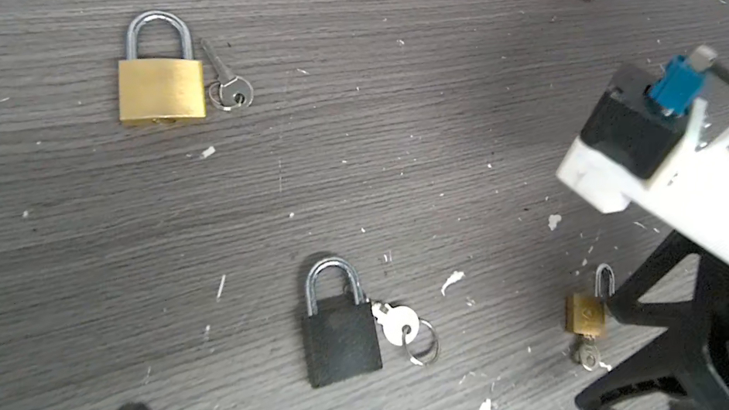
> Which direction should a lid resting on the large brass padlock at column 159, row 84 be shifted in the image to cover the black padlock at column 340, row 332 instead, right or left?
right
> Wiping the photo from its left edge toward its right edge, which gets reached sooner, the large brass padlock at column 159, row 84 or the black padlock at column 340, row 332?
the large brass padlock
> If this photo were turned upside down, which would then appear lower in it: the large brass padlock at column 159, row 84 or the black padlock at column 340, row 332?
the large brass padlock
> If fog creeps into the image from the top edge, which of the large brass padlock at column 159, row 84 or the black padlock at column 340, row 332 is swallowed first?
the large brass padlock
